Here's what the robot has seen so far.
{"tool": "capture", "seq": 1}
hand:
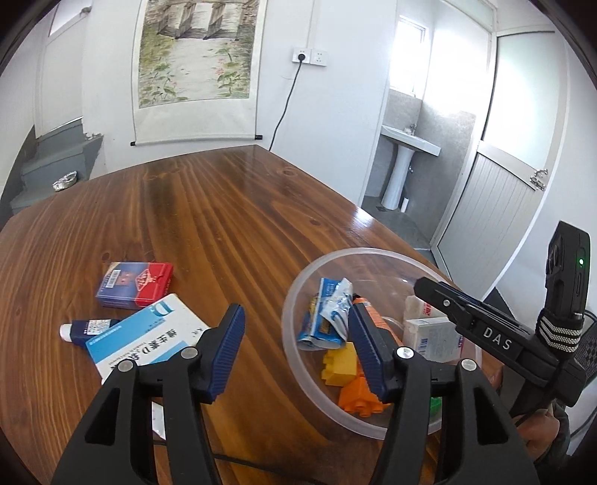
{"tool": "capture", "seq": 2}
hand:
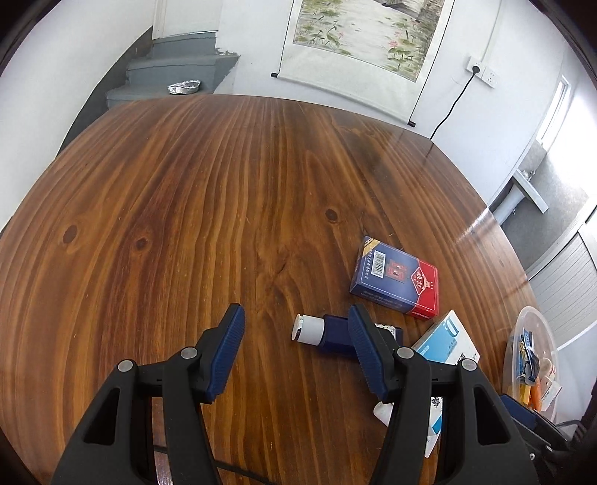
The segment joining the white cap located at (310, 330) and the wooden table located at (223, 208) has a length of fifteen centimetres.
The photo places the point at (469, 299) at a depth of twenty-two centimetres.
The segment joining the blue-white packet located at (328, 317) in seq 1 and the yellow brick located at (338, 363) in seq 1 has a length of four centimetres.
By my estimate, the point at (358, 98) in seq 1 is ninety-seven centimetres from the camera.
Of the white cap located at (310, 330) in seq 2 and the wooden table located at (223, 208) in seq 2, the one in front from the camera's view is the white cap.
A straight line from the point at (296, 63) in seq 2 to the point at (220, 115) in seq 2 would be eighty-eight centimetres long.
